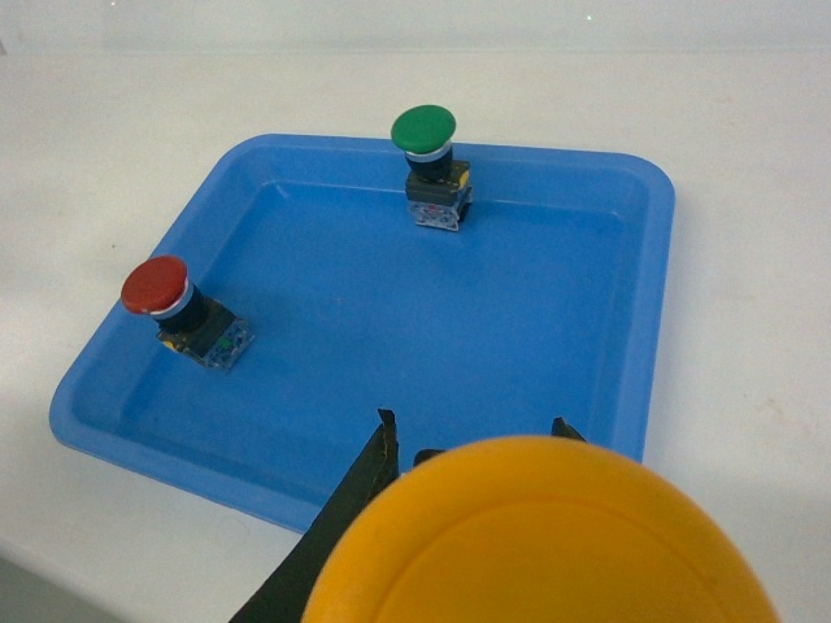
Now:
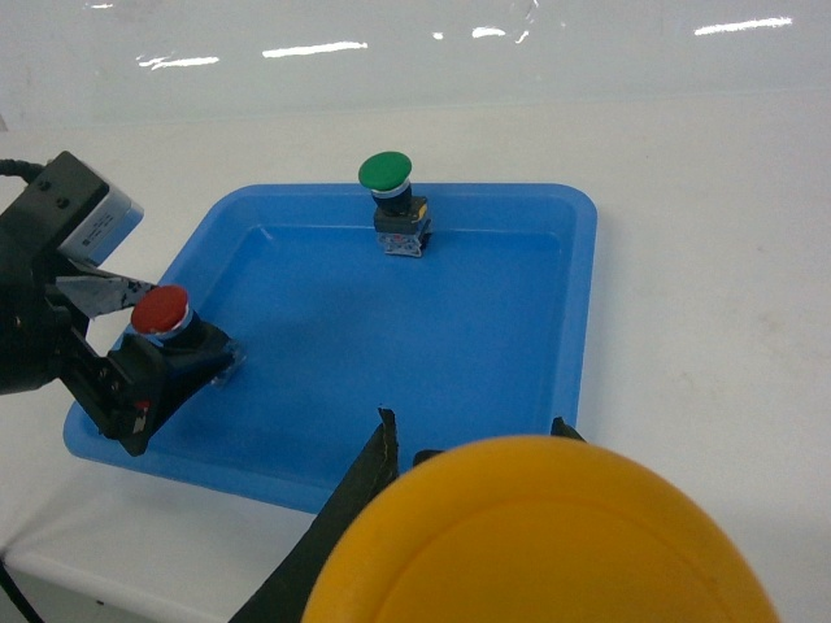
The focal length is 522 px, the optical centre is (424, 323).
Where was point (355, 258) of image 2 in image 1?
[381, 228]
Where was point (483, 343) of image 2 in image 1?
[528, 342]
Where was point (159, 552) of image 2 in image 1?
[149, 558]
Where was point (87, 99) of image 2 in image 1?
[90, 22]
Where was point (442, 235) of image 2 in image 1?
[483, 206]
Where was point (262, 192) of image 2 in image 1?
[279, 144]
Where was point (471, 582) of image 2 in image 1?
on the gripper
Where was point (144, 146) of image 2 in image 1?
[151, 80]
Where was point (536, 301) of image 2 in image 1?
[593, 295]
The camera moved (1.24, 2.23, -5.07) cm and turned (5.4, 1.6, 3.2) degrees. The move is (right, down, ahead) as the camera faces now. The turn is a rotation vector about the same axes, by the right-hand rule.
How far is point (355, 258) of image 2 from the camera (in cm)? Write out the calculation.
Same point in image 1: (381, 228)
Lens distortion: small
Corrected for the turn = (381, 228) rotated by (-5.4, -1.6, -3.2) degrees = (363, 281)
Shift in y = 281 − 258 = 23 px
Pixels from centre = 281 − 323 = -42 px
Depth = (focal length × move down − pixels from centre × move ahead) / shift = (522 × 2.23 − (-42) × (-5.07)) / 23 = (1164.06 − 212.94) / 23 = 951.12 / 23 = 41.4 cm
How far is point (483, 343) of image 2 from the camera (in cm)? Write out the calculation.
Same point in image 1: (528, 342)
Lens distortion: small
Corrected for the turn = (528, 342) rotated by (-5.4, -1.6, -3.2) degrees = (516, 386)
Shift in y = 386 − 343 = 43 px
Pixels from centre = 386 − 323 = 63 px
Depth = (focal length × move down − pixels from centre × move ahead) / shift = (522 × 2.23 − 63 × (-5.07)) / 43 = (1164.06 − (-319.41)) / 43 = 1483.47 / 43 = 34.5 cm
